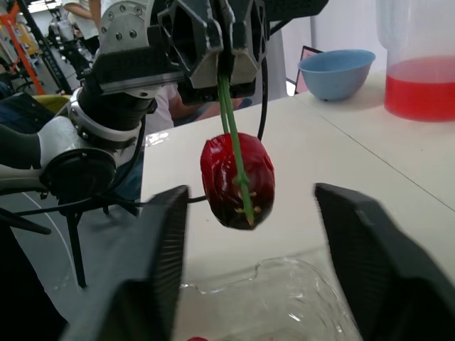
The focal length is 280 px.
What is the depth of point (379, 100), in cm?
60.1
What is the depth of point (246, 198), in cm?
8.4
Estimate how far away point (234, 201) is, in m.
0.086
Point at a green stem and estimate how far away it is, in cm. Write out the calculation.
Pixel: (242, 179)
Opposite edges: (221, 75), (252, 225)
Size in the image = √((252 - 221)² + (225 - 75)²) = 153 px
Real size ≈ 4.8 cm
Distance from the camera = focal length × real size / size in the image = 280 × 4.8 / 153 = 8.8 cm
